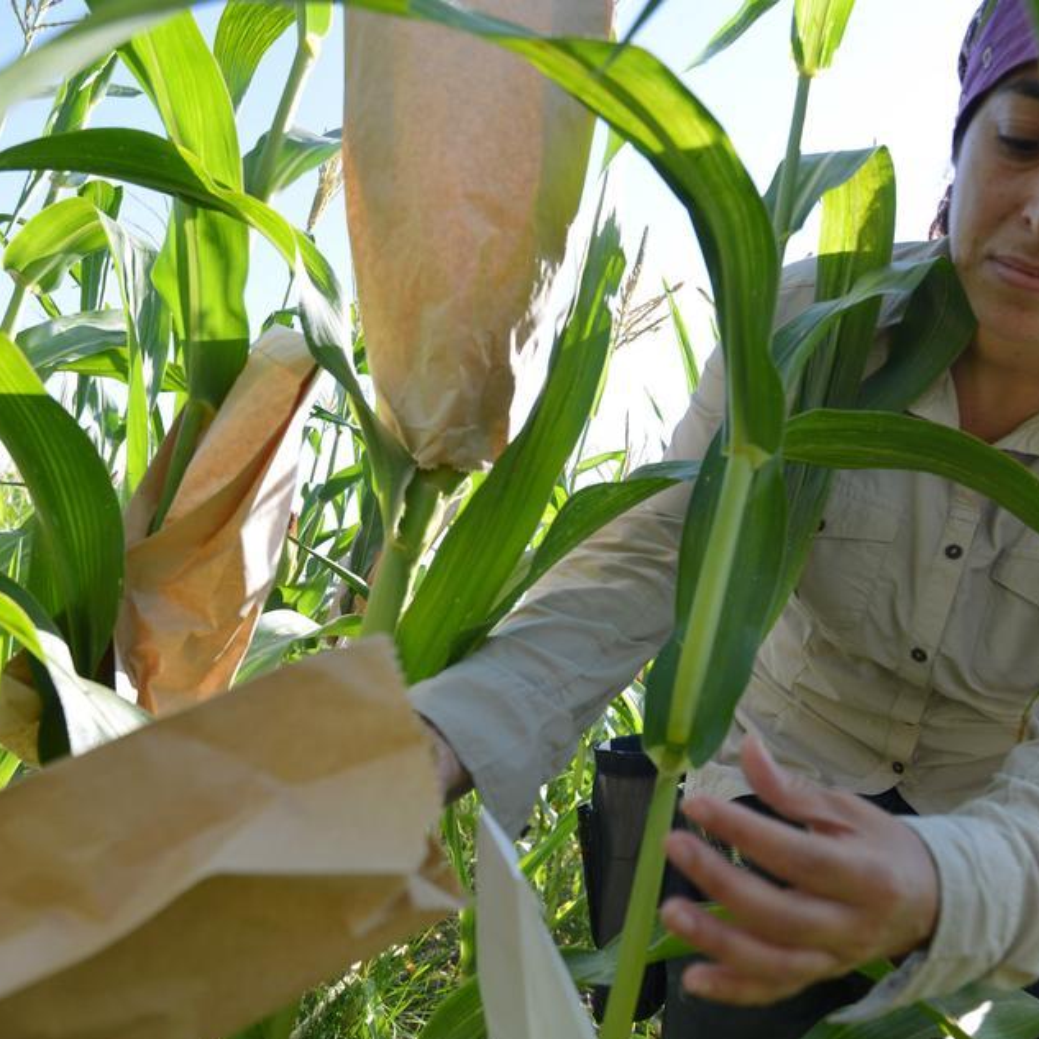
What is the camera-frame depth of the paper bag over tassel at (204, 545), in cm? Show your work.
Edges: (274, 328), (165, 715)
Physical size across the view ~ 23.1 cm
Apparent size = sqrt((274 - 165)**2 + (715 - 328)**2) = 402 px
Focal length ~ 1310 px
Distance from the camera = focal length * physical size / apparent size = 1310 * 23.1 / 402 = 75.3 cm
